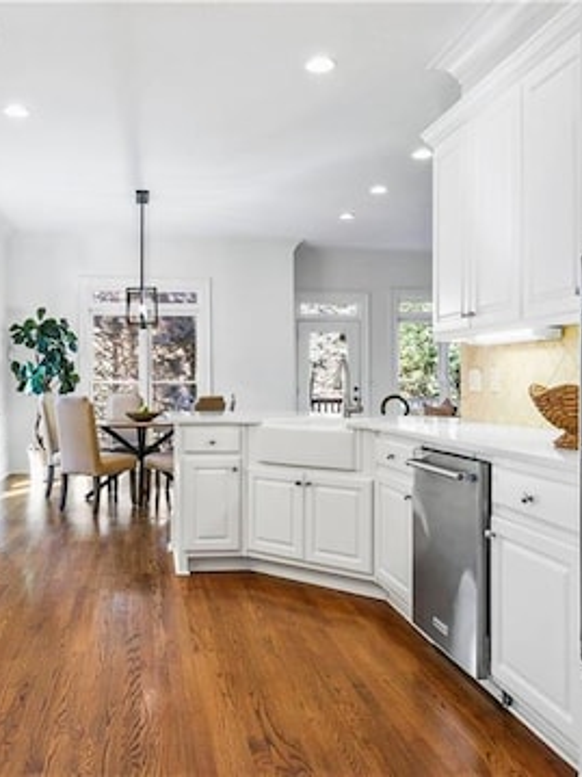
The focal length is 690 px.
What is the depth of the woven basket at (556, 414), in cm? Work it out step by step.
Endpoints: (559, 384), (559, 449)
Actual size ≈ 20.9 cm
Size in pixels = 449 − 384 = 65 px
Distance = focal length × actual size / size in pixels = 690 × 20.9 / 65 = 221.9 cm
